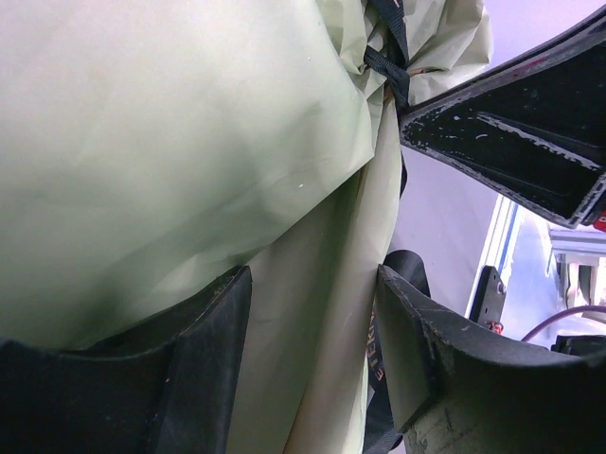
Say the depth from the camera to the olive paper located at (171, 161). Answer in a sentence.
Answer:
The olive paper located at (171, 161) sits 0.11 meters from the camera.
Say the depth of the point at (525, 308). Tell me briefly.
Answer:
The point at (525, 308) sits 0.55 meters from the camera.
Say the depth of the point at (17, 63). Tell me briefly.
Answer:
The point at (17, 63) sits 0.08 meters from the camera.
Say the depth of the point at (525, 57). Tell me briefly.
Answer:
The point at (525, 57) sits 0.14 meters from the camera.
